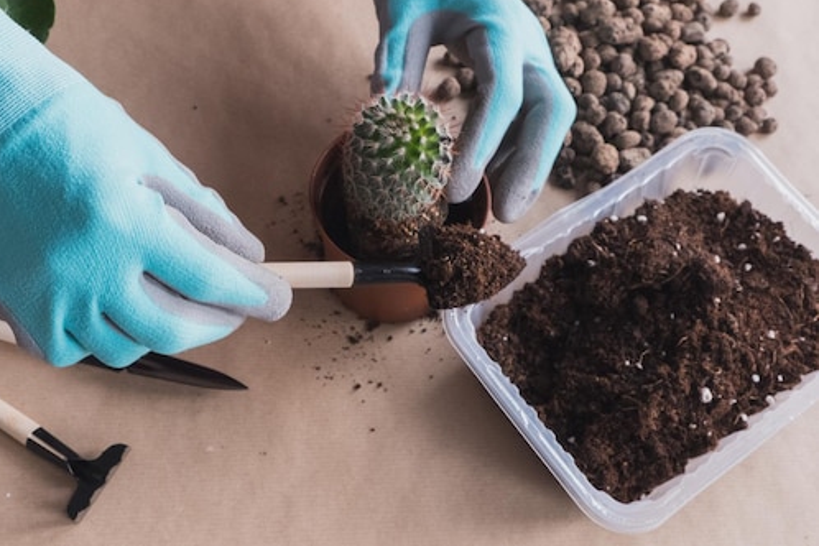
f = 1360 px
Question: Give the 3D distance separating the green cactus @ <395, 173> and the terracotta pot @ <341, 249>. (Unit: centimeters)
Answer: 6.9 cm.

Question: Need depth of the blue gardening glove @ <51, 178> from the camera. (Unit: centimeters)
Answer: 57.7 cm.

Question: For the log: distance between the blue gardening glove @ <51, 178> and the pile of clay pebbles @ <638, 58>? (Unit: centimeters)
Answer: 34.9 cm.

